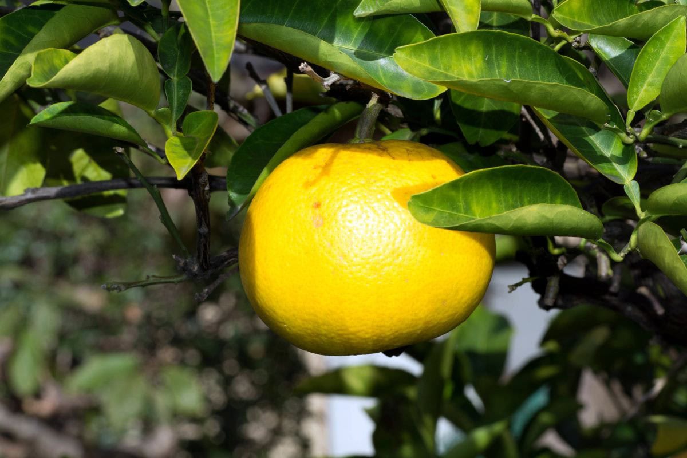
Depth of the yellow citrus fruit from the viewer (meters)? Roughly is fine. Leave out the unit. 0.42
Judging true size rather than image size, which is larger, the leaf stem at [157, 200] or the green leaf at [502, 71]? green leaf
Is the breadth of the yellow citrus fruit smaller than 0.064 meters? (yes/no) no
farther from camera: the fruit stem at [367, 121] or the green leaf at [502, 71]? fruit stem
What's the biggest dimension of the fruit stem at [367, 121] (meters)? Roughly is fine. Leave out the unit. 0.02
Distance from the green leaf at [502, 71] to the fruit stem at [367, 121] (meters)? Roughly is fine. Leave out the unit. 0.09
